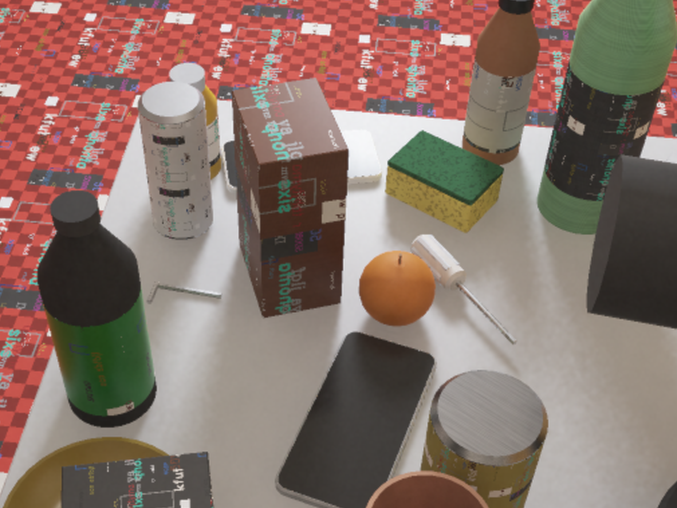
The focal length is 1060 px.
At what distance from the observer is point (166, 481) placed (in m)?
0.52

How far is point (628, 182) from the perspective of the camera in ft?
2.08

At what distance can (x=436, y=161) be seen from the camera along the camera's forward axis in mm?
941

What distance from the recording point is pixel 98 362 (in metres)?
0.72

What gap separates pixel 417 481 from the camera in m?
0.65

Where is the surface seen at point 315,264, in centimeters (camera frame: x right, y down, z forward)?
(-1.8, 0.9, 82.9)

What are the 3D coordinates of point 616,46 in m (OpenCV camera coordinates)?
(0.207, -0.155, 0.807)

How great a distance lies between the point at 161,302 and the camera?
2.840 ft

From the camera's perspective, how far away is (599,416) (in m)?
0.80

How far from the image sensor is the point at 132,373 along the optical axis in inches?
29.35

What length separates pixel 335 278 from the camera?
0.85 meters

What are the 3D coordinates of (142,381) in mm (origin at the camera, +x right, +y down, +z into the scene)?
(-142, 93, 763)
